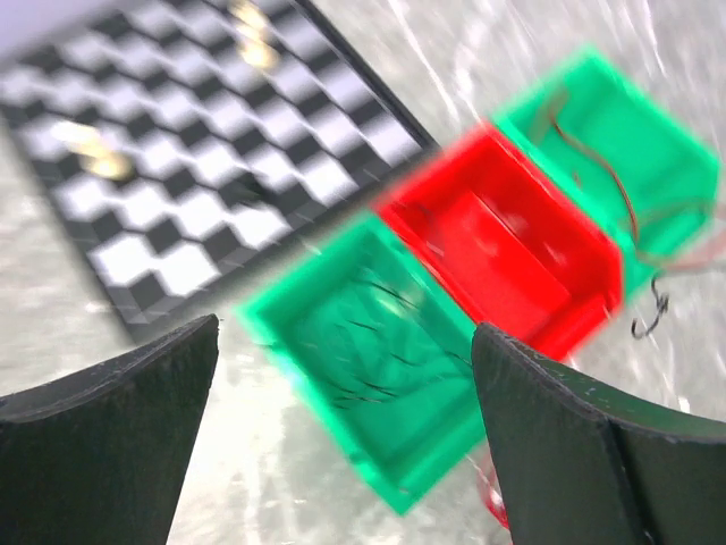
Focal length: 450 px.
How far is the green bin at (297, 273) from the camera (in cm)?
32.1
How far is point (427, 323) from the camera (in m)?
0.365
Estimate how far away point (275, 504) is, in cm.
33.8
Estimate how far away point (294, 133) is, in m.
0.405
